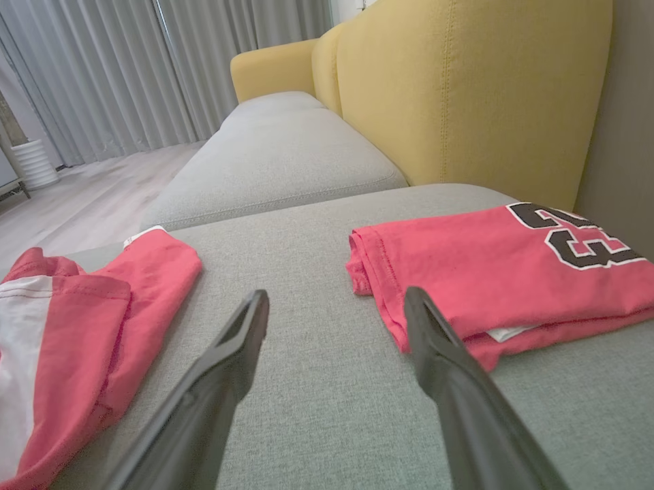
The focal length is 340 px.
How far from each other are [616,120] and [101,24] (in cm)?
402.1

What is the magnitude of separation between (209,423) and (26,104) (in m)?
4.43

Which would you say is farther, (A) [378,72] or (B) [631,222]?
(A) [378,72]

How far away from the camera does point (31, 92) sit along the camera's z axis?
325.4cm

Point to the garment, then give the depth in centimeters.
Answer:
(45, 341), 20.3 centimeters

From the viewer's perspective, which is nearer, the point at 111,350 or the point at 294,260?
the point at 111,350

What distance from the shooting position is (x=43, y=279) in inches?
9.17

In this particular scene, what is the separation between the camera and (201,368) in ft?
0.24

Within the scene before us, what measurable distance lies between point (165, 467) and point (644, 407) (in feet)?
0.79

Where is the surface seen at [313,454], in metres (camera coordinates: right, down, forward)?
(-0.007, 0.113, 0.172)

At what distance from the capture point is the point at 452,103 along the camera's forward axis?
1.844 feet

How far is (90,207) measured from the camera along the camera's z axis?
2088mm

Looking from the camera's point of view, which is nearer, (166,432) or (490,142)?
(166,432)

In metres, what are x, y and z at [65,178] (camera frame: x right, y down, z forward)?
(-2.376, -0.604, 3.078)

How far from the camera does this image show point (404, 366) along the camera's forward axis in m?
0.21

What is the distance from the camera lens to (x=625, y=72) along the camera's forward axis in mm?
538

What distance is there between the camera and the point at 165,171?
2.61 m

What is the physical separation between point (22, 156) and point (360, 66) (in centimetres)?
309.7
